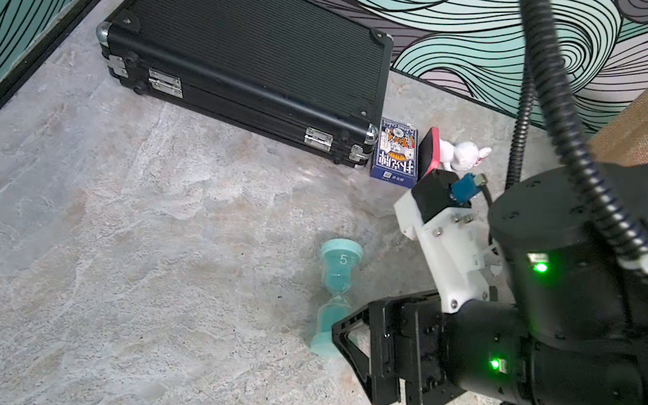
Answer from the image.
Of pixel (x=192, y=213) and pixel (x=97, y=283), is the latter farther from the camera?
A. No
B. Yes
A
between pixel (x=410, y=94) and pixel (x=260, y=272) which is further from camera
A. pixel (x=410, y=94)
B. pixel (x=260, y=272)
A
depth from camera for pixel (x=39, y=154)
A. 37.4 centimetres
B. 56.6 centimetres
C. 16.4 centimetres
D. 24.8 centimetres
A
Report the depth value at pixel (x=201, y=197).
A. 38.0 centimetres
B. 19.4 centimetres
A
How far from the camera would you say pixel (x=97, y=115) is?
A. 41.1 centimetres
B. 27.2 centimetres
A
